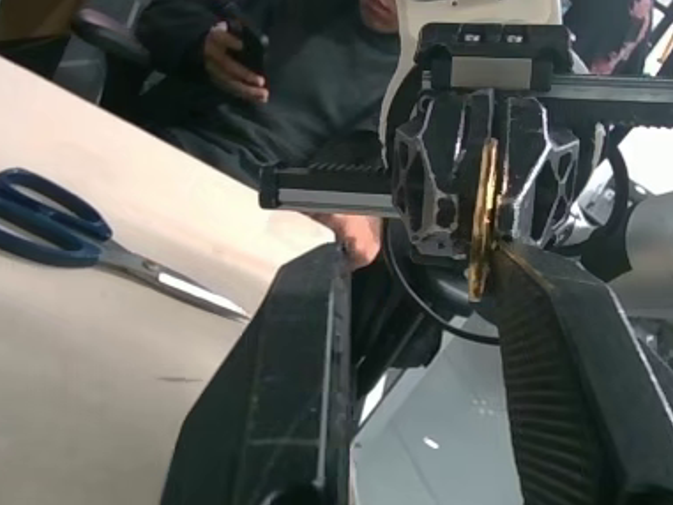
Prompt: How far is point 557,99 from where the picture was taken? In m, please.
Response: Maybe 0.170 m.

Prompt: I want to know how far point 331,281 is from the camera. In m, please.
Response: Close to 0.083 m.

Prompt: Tell me the distance from the camera to point 75,316. In m, please.
Response: I'd estimate 0.369 m.

